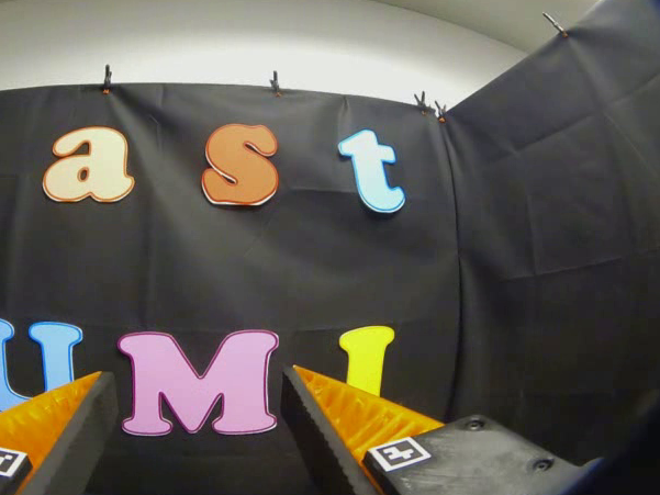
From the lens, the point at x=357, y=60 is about 1428 mm away.
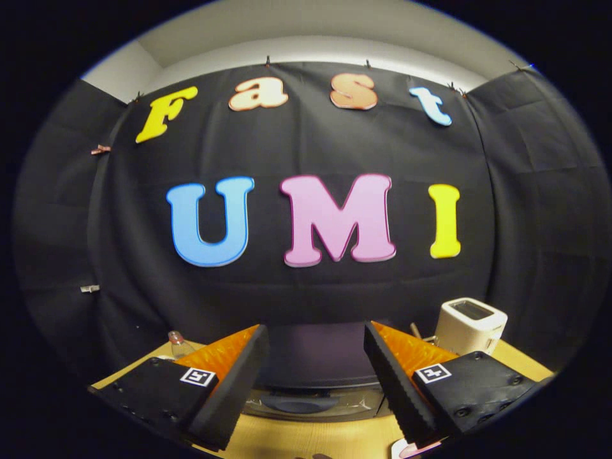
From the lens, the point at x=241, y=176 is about 616 mm away.
